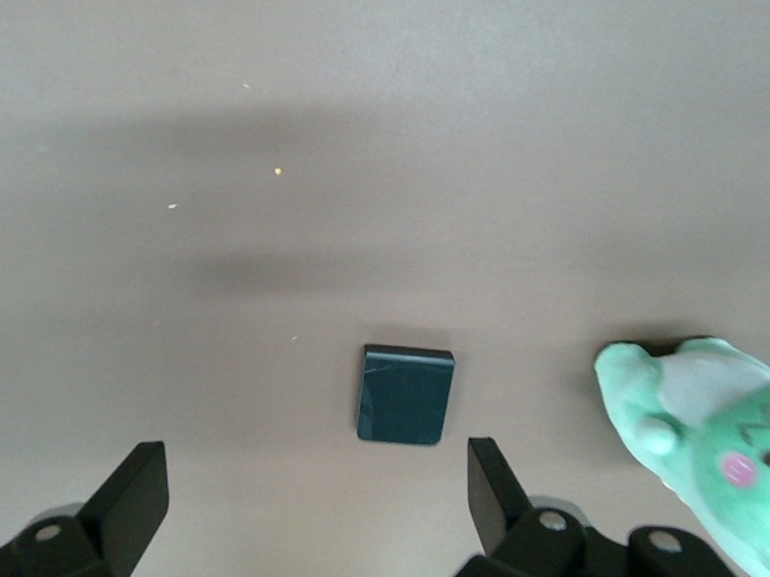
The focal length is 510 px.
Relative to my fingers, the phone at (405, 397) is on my right.
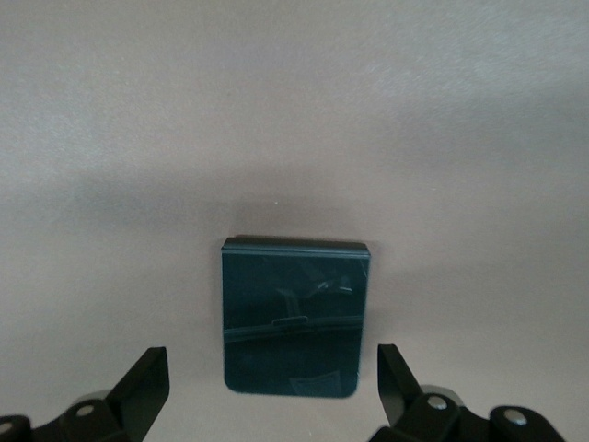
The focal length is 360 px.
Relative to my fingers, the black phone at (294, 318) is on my right.
